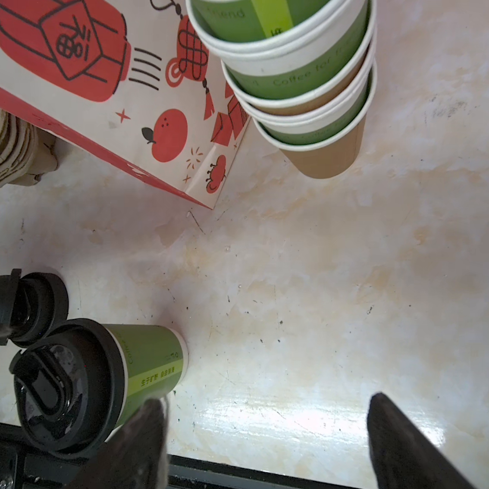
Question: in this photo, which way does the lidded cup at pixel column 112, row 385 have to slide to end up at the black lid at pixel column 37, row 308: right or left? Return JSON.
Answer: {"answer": "left"}

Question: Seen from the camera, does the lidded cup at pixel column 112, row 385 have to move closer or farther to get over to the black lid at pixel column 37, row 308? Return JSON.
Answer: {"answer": "farther"}

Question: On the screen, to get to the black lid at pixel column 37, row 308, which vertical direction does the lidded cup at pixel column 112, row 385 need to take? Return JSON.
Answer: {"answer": "up"}

